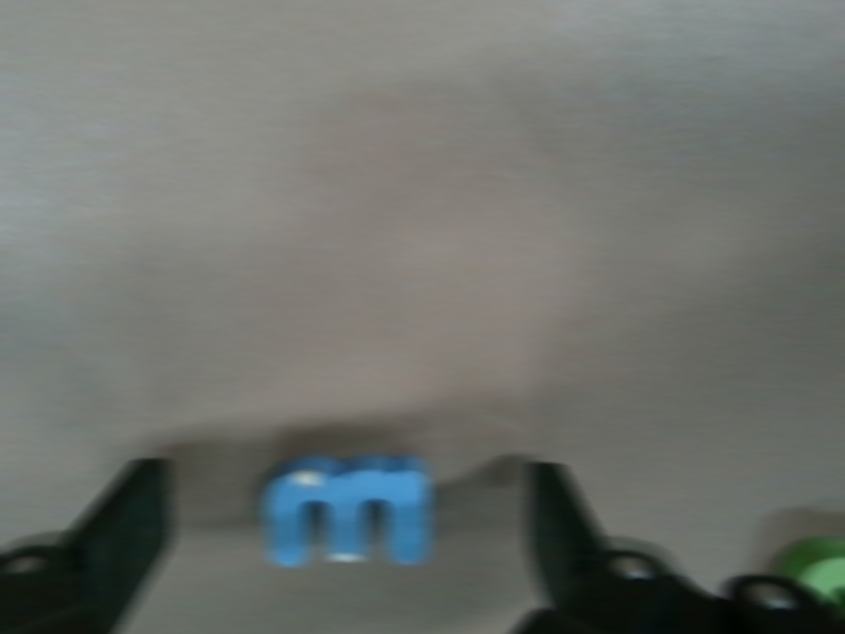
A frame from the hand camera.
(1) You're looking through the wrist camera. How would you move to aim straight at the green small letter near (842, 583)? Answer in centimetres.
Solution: Right: 11.8 centimetres / down: 1.3 centimetres
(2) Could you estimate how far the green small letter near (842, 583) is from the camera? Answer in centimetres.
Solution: About 15.1 centimetres
